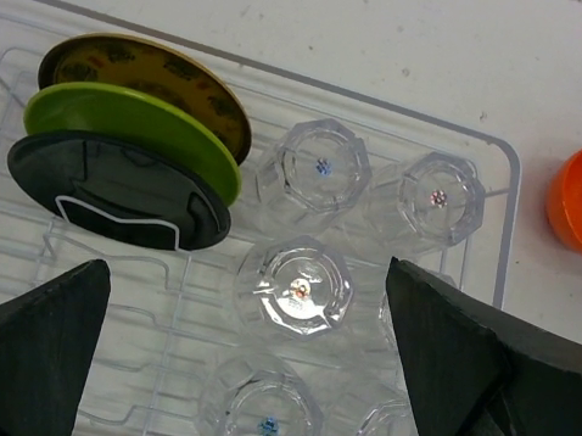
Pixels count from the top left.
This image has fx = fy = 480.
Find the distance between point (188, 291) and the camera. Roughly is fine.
388mm.
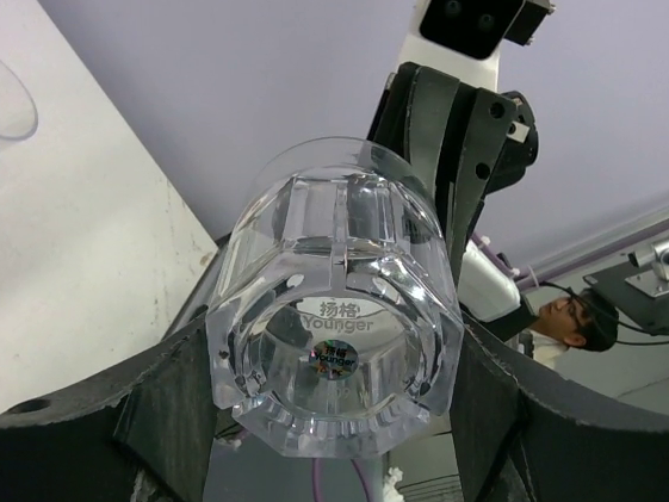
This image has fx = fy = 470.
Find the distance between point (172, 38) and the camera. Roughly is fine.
665mm.
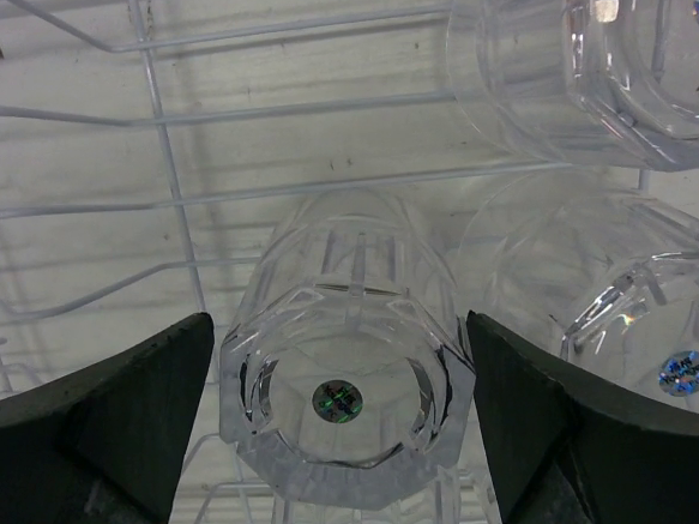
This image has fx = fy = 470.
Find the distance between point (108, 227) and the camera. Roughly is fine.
227mm.
